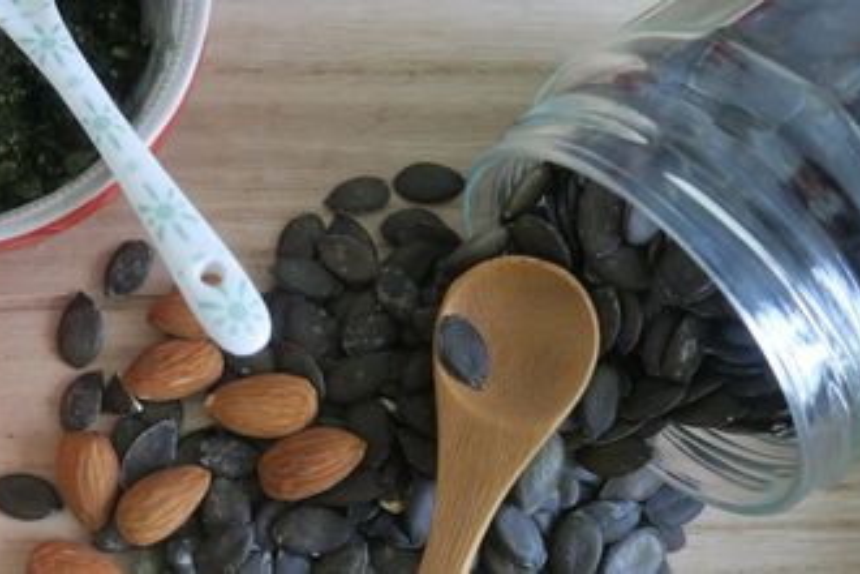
From where the picture was taken, the almond located at (264, 405) is about 450mm away.
The camera's distance to the spot at pixel (1, 160) comes out to 430mm.
From the viewpoint of this photo, the spot at pixel (295, 280) is 456mm away.
The photo places the spot at pixel (407, 217) at a depth of 460mm.
The estimated depth of the spot at pixel (814, 293) from the camera is 409mm.
The real-world distance between the almond located at (264, 405) and the spot at pixel (1, 160) is approximately 71mm.
